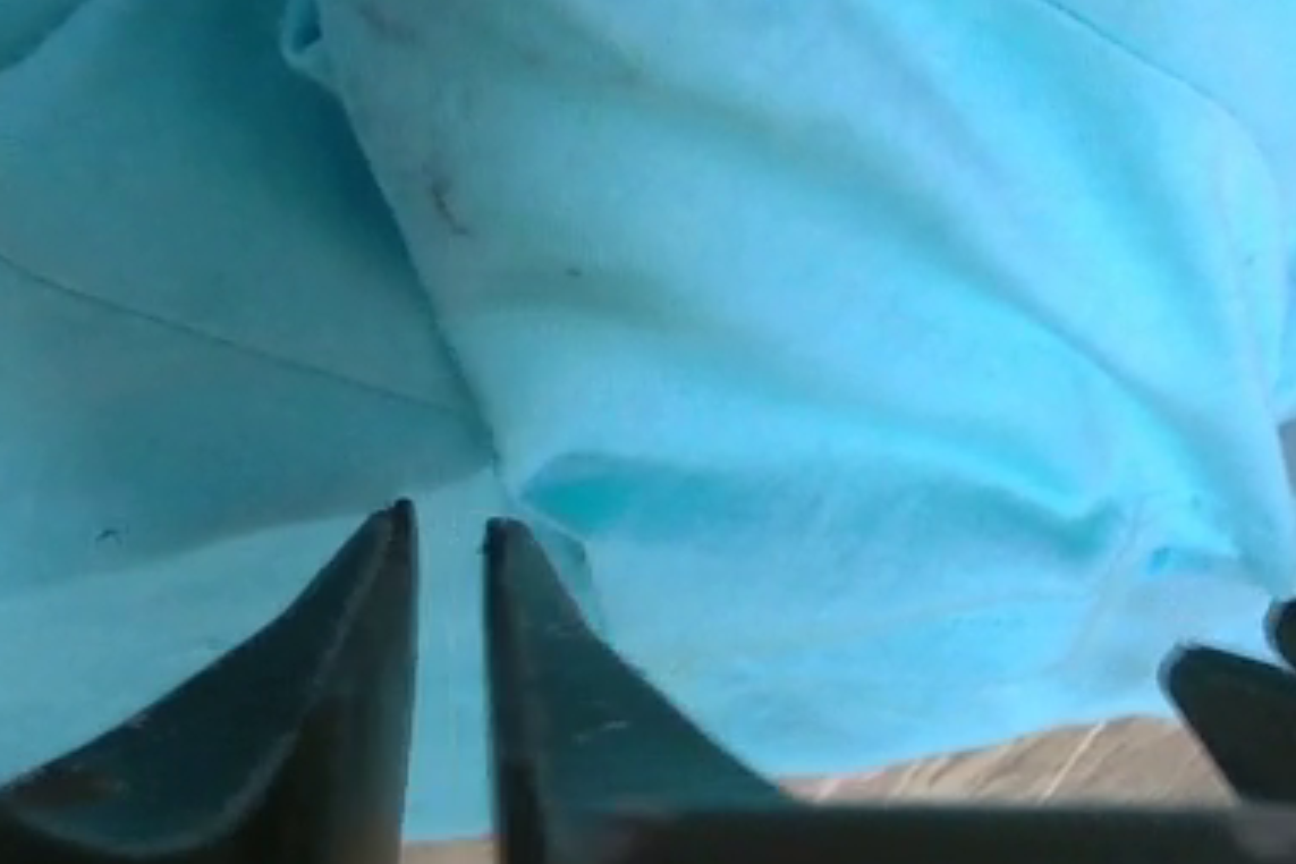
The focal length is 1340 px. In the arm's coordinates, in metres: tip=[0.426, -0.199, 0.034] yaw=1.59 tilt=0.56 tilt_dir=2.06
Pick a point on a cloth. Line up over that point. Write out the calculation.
Cloth: pixel (784, 79)
Spot straight below the gripper: (392, 467)
Gap right in the image ≈ 0.045 m
Gap up in the image ≈ 0.044 m
Image right, in the arm's axes = (cos(yaw), sin(yaw)) = (cos(1.59), sin(1.59)) = (-0.019, 1.000)
Image up, in the arm's axes = (-sin(yaw), cos(yaw)) = (-1.000, -0.019)
Move = gap right × image right + gap up × image up = 0.045 × (-0.019, 1.000) + 0.044 × (-1.000, -0.019) = (-0.045, 0.044) m
Goal = tip + move = (0.426, -0.199) + (-0.045, 0.044) = (0.381, -0.155) m
Length of the move = √((-0.045)² + 0.044²) = 0.063 m
Lined up before the move (within 0.02 m)? 0.063 ≥ 0.02, so no
